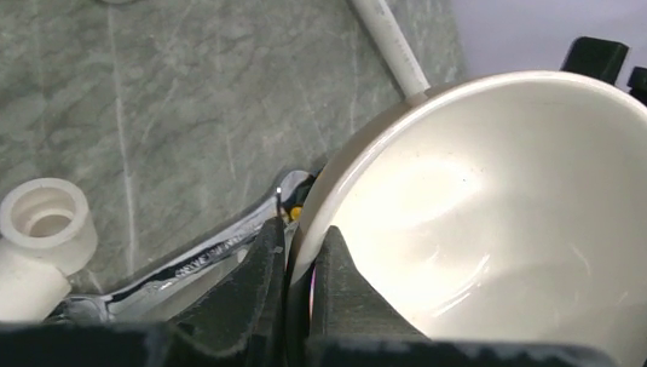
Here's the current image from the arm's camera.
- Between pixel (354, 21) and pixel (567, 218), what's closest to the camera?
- pixel (567, 218)
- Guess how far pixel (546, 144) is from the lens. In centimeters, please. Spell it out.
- fifteen centimetres
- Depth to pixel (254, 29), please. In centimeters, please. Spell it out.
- thirty-seven centimetres
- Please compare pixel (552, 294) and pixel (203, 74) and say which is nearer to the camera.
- pixel (552, 294)
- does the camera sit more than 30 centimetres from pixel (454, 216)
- no
